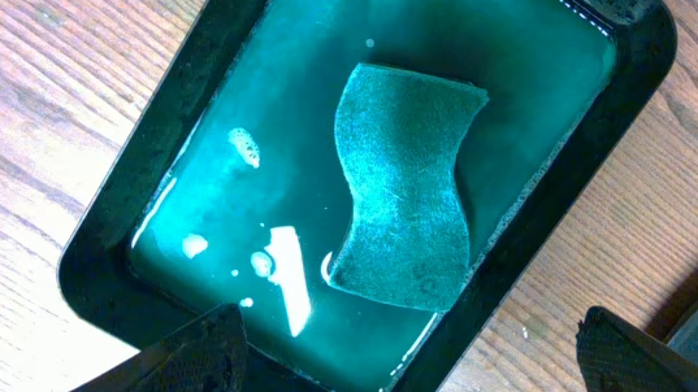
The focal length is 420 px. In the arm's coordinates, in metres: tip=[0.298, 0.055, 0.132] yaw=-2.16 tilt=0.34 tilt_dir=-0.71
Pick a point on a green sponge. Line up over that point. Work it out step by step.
Green sponge: pixel (403, 186)
Going straight down, the gripper lands at: (400, 219)
Error right in the picture ≈ 0.001 m
Error up in the picture ≈ 0.016 m
Picture right, in the arm's axes = (cos(yaw), sin(yaw)) = (cos(-2.16), sin(-2.16)) = (-0.556, -0.831)
Picture up, in the arm's axes = (-sin(yaw), cos(yaw)) = (0.831, -0.556)
Move = error right · picture right + error up · picture up = 0.001 · (-0.556, -0.831) + 0.016 · (0.831, -0.556) = (0.013, -0.010) m
New position = tip + move = (0.298, 0.055) + (0.013, -0.010) = (0.311, 0.045) m
Length of the move = √(0.013² + (-0.010)²) = 0.016 m
Lined up already (within 0.02 m)? 0.016 < 0.02, so yes
